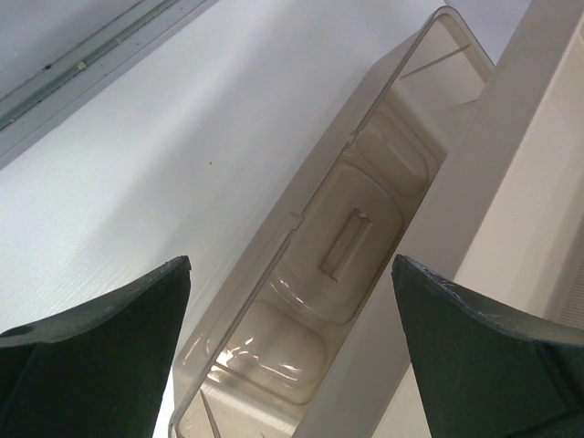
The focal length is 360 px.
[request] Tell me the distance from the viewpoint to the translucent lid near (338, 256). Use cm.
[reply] 40 centimeters.
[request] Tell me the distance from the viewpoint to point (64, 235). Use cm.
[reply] 28 centimeters.
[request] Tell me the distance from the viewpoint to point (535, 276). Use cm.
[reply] 24 centimeters.
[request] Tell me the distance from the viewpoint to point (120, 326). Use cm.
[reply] 9 centimeters.
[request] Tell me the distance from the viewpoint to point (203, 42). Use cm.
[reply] 33 centimeters.
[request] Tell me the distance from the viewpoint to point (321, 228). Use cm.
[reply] 39 centimeters.
